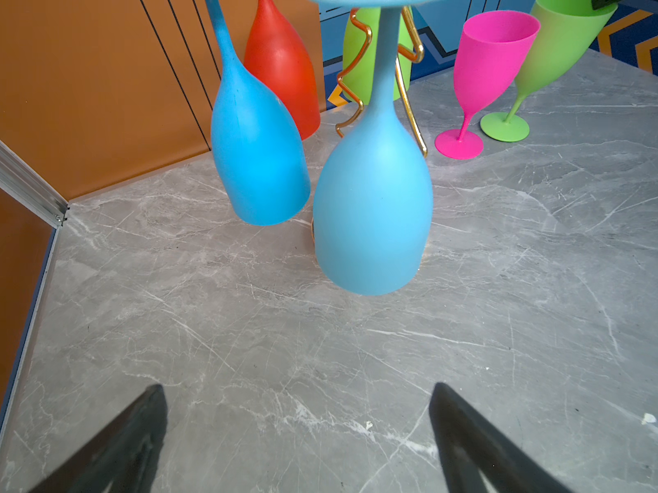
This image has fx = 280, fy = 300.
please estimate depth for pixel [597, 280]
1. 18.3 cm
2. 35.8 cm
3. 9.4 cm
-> 2.
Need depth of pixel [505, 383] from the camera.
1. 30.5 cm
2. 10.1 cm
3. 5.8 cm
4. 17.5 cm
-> 1.
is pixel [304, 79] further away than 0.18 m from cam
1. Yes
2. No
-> 1.
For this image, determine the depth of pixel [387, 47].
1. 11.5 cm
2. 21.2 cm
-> 1.
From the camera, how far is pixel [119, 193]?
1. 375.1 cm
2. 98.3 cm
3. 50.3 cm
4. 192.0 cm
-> 3.
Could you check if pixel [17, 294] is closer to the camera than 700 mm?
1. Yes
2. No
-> 1.
